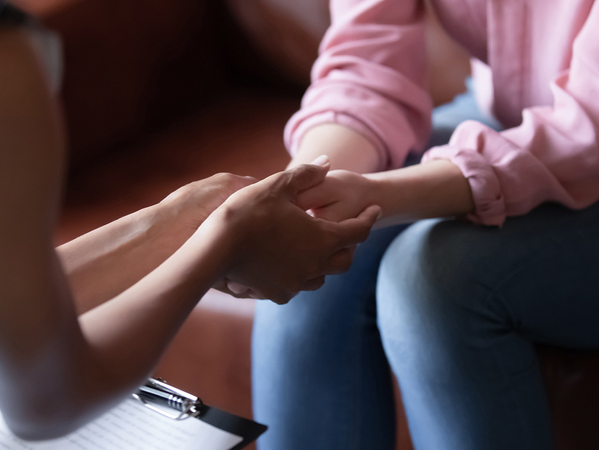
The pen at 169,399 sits 983 mm from the camera.
